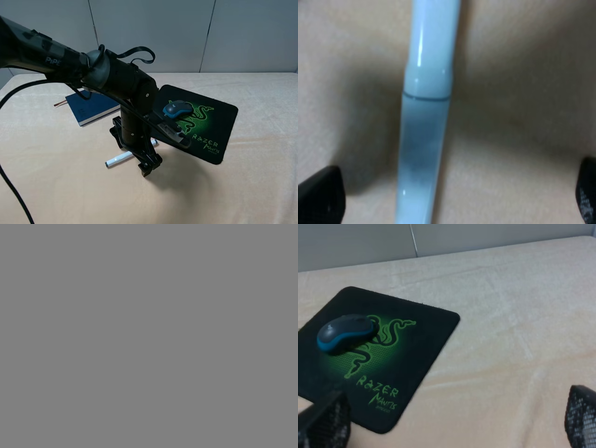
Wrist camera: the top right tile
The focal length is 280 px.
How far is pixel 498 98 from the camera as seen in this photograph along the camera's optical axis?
4.28 inches

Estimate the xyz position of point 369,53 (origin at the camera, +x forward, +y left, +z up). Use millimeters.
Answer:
(101, 27, 20)

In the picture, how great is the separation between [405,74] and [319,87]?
33 millimetres

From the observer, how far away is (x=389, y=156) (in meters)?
0.122

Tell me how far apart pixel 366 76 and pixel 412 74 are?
0.060 feet

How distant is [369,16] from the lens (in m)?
0.095

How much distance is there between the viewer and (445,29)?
0.093 meters

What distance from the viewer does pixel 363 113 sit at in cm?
11.2

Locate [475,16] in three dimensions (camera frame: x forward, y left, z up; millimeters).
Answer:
(95, -10, 31)

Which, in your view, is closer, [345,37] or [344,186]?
[345,37]

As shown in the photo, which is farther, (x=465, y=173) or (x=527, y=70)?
(x=465, y=173)

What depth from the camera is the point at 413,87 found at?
10.1 centimetres

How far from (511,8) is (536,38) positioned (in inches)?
0.55

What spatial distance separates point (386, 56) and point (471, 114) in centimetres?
3.9

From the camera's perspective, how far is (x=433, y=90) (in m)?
0.101

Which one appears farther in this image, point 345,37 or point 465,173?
point 465,173

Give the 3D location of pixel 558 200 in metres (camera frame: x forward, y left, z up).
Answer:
(0.132, -0.052, -0.041)

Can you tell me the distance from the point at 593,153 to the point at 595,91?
0.029 metres

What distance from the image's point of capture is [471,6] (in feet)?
0.307

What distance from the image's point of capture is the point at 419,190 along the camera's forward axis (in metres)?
0.121

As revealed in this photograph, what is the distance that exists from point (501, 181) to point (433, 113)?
48mm
